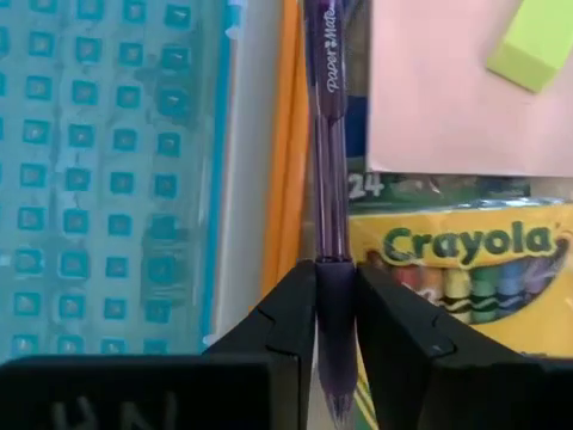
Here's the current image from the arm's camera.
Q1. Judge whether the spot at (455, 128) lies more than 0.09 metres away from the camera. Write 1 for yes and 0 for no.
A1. 1

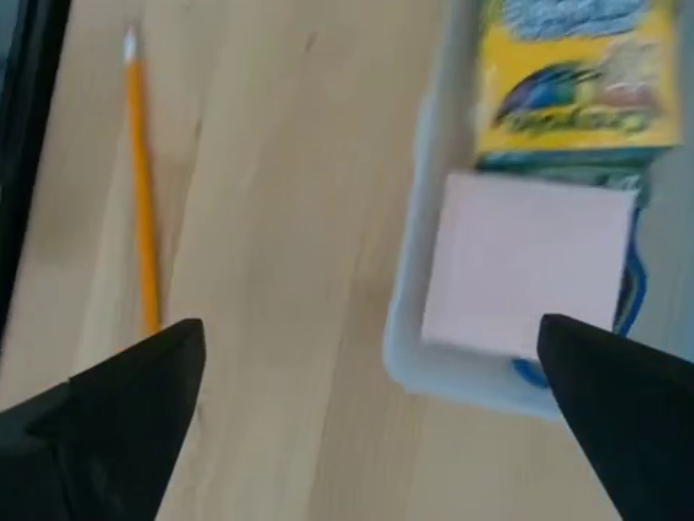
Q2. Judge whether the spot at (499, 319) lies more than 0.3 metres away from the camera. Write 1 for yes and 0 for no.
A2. 0

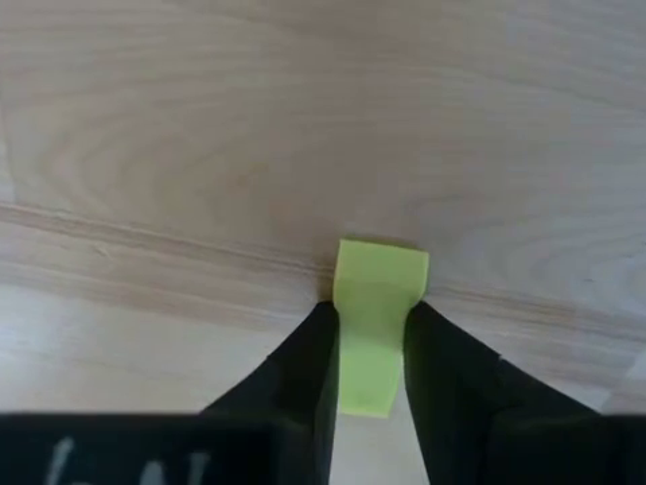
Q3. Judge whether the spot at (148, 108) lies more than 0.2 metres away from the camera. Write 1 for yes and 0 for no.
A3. 0

